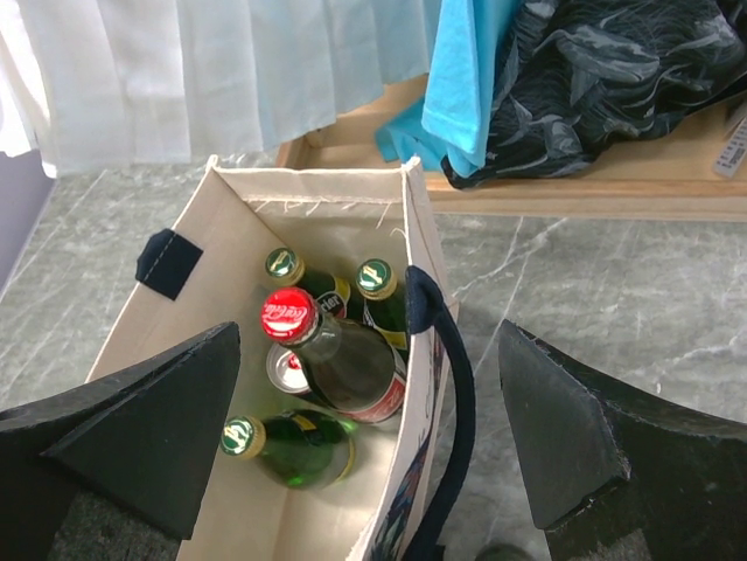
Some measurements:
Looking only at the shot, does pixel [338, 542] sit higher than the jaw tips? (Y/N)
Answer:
N
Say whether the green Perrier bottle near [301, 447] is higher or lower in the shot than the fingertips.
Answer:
lower
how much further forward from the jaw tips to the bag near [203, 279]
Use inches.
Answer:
4.7
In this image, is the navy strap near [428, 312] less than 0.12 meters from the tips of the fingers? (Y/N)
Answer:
Y
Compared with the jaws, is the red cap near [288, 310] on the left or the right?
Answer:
left
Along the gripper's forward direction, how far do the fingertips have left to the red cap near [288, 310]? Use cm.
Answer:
4.5
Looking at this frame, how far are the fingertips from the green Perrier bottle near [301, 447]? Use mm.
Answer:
238
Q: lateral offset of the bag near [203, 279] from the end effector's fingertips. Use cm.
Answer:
11.9 left
